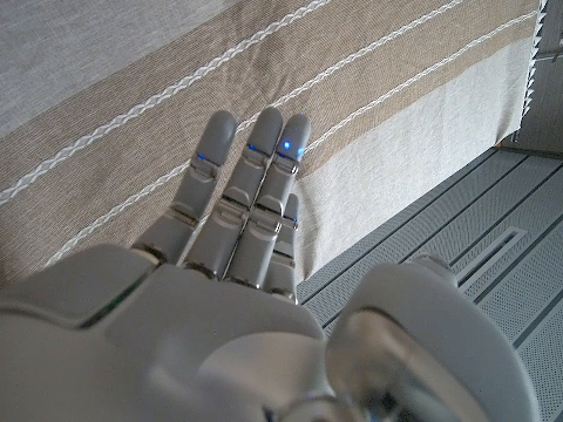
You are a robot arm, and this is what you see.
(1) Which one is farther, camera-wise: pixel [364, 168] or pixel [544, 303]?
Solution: pixel [544, 303]
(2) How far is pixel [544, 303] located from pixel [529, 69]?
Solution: ~910 mm
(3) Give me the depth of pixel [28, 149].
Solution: ~370 mm
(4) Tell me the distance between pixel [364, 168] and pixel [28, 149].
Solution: ~656 mm
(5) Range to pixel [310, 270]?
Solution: ~713 mm
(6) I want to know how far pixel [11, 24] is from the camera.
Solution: ~328 mm
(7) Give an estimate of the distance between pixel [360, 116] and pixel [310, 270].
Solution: ~382 mm
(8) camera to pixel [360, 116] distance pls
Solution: ~625 mm
